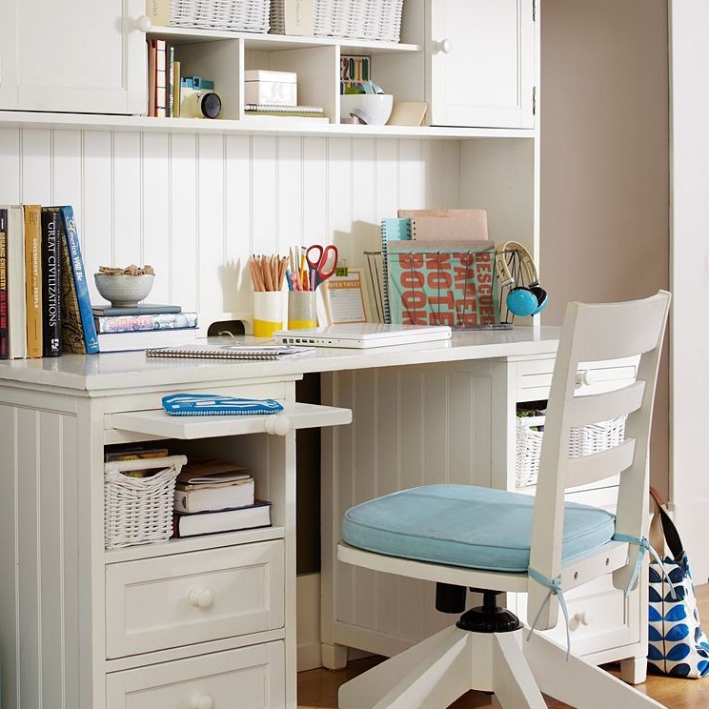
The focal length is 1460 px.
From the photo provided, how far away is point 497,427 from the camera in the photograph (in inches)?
117

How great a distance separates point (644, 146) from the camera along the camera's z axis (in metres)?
4.03

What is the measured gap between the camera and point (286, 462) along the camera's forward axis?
2632mm

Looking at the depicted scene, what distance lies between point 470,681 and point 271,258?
104 cm

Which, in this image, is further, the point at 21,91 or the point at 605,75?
the point at 605,75

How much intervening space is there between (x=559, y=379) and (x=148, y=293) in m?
0.94

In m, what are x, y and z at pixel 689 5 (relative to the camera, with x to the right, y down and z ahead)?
(0.93, -0.97, 4.06)

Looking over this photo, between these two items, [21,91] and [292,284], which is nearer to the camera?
[21,91]

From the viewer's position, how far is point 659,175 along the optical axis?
4.07 m

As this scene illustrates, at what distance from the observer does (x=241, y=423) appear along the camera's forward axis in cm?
237

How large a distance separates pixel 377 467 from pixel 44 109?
1.10 m

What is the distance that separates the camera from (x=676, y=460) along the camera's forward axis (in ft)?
13.5

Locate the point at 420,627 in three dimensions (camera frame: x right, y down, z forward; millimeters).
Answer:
(143, 591, 3162)

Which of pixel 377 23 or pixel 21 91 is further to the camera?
pixel 377 23

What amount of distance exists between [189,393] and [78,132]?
28.8 inches

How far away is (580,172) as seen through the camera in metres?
3.89

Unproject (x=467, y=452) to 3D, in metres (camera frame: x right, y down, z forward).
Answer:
(0.24, 0.20, 3.05)

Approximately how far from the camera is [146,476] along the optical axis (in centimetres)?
250

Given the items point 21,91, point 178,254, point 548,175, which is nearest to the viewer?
point 21,91

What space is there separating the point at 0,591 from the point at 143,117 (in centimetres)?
93

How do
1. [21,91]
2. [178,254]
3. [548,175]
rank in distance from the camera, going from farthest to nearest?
1. [548,175]
2. [178,254]
3. [21,91]

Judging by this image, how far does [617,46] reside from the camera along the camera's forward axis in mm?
3928

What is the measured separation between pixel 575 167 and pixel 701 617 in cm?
122
